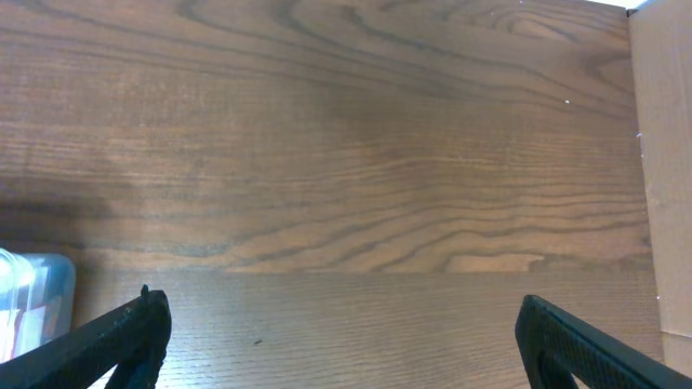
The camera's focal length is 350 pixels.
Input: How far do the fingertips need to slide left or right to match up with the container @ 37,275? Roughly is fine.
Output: Left 21cm
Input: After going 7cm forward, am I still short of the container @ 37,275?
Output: Yes
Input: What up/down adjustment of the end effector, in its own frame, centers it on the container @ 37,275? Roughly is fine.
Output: Down 8cm
